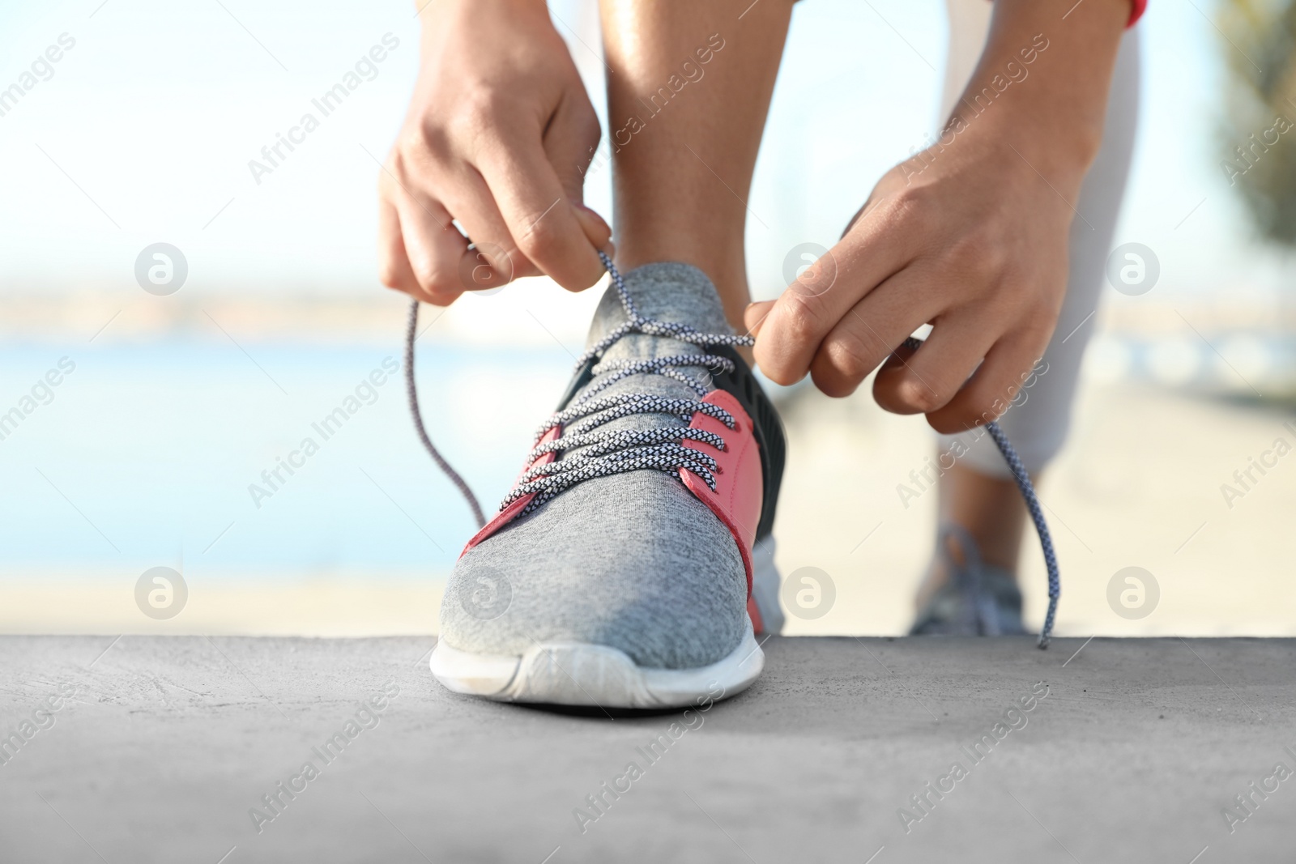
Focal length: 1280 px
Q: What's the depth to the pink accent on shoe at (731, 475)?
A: 435 mm from the camera.
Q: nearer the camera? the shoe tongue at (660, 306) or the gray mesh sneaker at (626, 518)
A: Looks like the gray mesh sneaker.
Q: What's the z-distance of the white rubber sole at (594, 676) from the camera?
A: The camera is 341 mm from the white rubber sole at (594, 676).
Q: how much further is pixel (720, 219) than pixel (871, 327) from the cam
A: About 78 mm.
